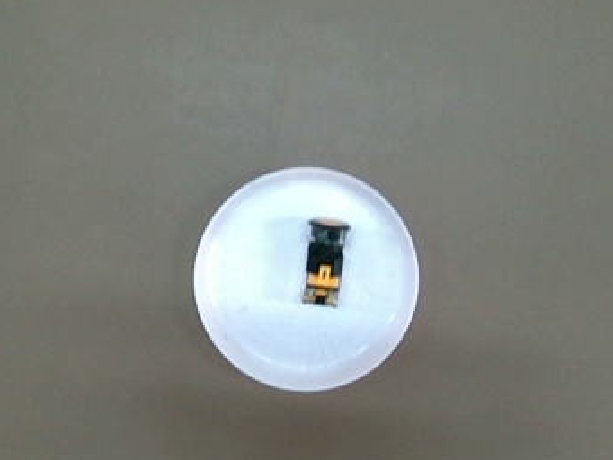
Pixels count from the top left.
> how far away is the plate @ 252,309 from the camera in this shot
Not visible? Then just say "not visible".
From the viewpoint of this photo, the plate @ 252,309 is 59.0 centimeters away.
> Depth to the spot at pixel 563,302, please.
In this image, the depth of the spot at pixel 563,302 is roughly 59.8 centimeters.
